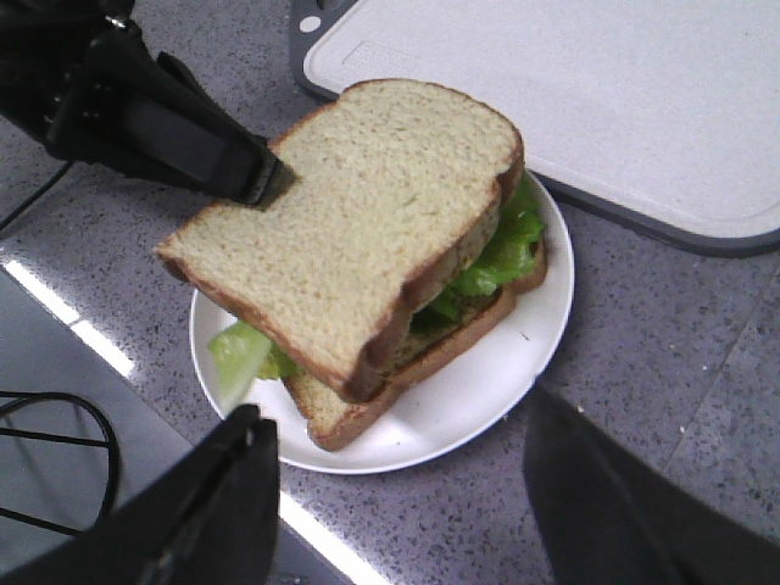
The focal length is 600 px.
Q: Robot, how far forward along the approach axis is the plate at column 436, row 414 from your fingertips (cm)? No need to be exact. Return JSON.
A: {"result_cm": 12}
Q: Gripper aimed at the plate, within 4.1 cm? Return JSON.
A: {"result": false}
